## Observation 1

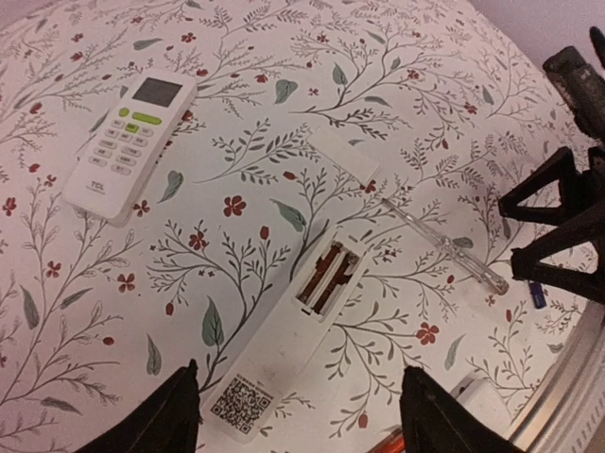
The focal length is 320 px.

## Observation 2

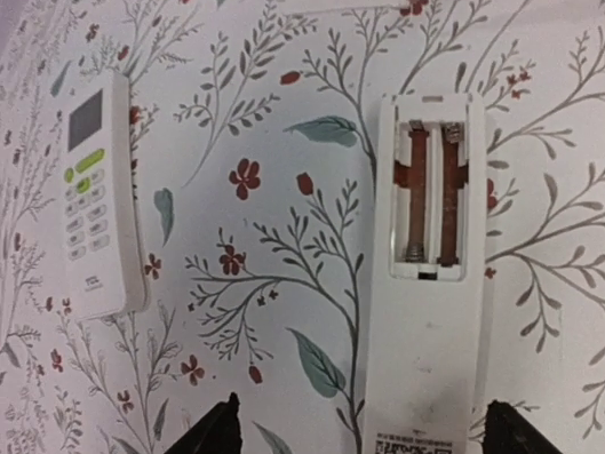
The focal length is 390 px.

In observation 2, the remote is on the right.
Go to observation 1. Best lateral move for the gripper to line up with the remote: left.
